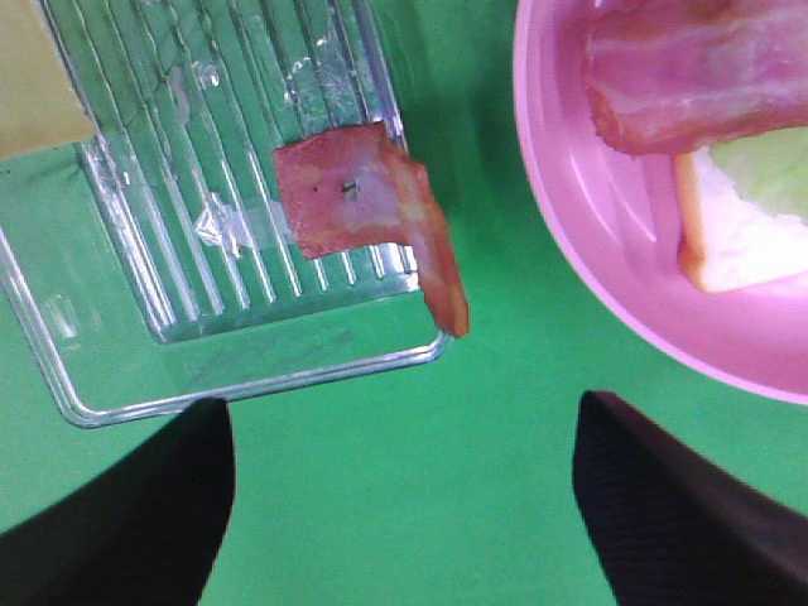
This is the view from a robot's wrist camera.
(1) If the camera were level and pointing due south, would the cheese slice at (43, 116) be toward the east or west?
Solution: east
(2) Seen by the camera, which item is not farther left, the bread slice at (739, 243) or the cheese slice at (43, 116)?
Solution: the bread slice
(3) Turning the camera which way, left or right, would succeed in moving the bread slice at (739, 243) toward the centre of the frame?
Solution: right
